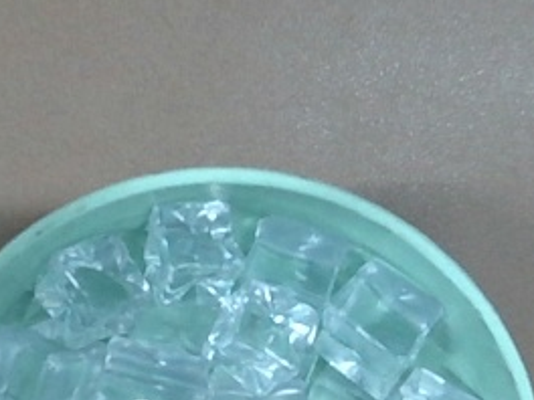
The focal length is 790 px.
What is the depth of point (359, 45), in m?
0.203
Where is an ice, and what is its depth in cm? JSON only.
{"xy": [379, 320], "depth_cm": 18.1}
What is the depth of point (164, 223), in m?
0.173
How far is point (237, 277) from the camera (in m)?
0.181
